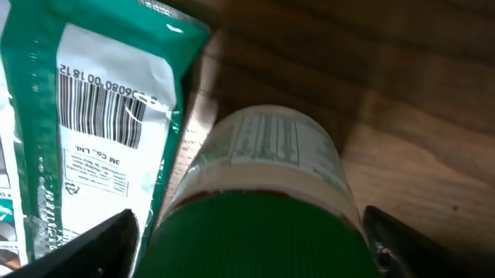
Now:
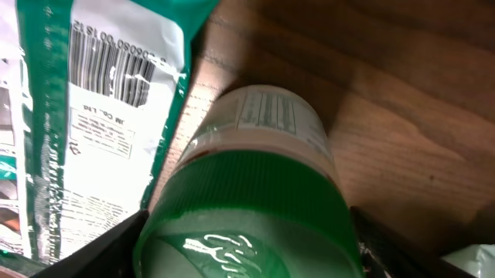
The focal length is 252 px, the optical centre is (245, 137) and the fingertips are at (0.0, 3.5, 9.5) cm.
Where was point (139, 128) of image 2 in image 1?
[134, 167]
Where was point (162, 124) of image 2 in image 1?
[157, 162]
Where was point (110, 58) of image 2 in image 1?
[100, 99]
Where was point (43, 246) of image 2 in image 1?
out of view
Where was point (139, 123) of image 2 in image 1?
[134, 162]
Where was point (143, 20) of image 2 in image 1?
[131, 59]
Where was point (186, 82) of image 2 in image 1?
[179, 119]
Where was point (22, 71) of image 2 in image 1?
[11, 116]
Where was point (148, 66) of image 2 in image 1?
[138, 106]
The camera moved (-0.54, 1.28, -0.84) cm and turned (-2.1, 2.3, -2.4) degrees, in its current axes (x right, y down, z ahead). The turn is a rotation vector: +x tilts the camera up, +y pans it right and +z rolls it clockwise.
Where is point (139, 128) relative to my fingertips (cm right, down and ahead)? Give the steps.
In image 1: (134, 167)
Lens distortion: small
Corrected for the turn = (134, 167) rotated by (2.1, -2.3, 2.4) degrees = (121, 153)
Parallax in y = 153 − 128 = 25 px
Pixels from centre = 153 − 137 = 16 px
Depth = (focal length × move down − pixels from centre × move ahead) / parallax = (252 × 1.28 − 16 × (-0.84)) / 25 = (322.56 − (-13.44)) / 25 = 336 / 25 = 13.4 cm
Right of the camera = (x − centre x) × depth / focal length = (139 − 245) × 13.4 / 252 = -5.6 cm
Down from the camera = (y − centre y) × depth / focal length = (128 − 137) × 13.4 / 252 = -0.5 cm
Offset = (right, down, depth) − fingertips = (-5.6, -0.5, 13.4) − (0.0, 3.5, 9.5) = (-5.6, -4.0, 3.9) cm
Between the fingers? no
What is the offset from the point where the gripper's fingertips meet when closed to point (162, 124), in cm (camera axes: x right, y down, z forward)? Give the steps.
In image 1: (157, 162)
Lens distortion: small
Corrected for the turn = (157, 162) rotated by (2.1, -2.3, 2.4) degrees = (145, 149)
Parallax in y = 149 − 124 = 25 px
Pixels from centre = 149 − 137 = 12 px
Depth = (focal length × move down − pixels from centre × move ahead) / parallax = (252 × 1.28 − 12 × (-0.84)) / 25 = (322.56 − (-10.08)) / 25 = 332.64 / 25 = 13.3 cm
Right of the camera = (x − centre x) × depth / focal length = (162 − 245) × 13.3 / 252 = -4.4 cm
Down from the camera = (y − centre y) × depth / focal length = (124 − 137) × 13.3 / 252 = -0.7 cm
Offset = (right, down, depth) − fingertips = (-4.4, -0.7, 13.3) − (0.0, 3.5, 9.5) = (-4.4, -4.2, 3.8) cm
Between the fingers? no
